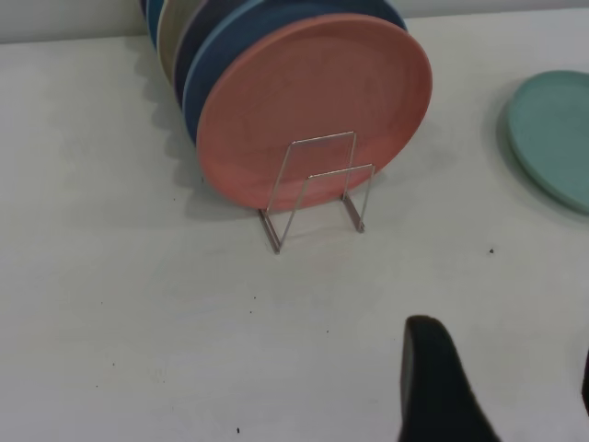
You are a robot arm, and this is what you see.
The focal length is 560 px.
If you stretched a string from the point at (545,391) straight to the point at (248,348), how long would it be? Measure in cm. Write numbers in words. Answer: twenty-five centimetres
Is the point at (213,415) less than 17 centimetres from the camera? Answer: no
Camera distance of the point at (357,119)? Measure in cm. Write numbers in words. Answer: forty-nine centimetres
Distance, the plate rack at (340,171) to the point at (213,415)? Measure in cm. Write numbers in words. Answer: twenty-four centimetres
Let me know the depth of the plate rack at (340,171). Measure in cm. Write numbers in words. Answer: fifty-one centimetres
I want to know how far the point at (70,150) is from the point at (264,378). Measure in cm. Write numbers in words. Answer: twenty-eight centimetres
Which of the point at (343,239) and the point at (264,378) is at the front, depth-wise? Answer: the point at (264,378)
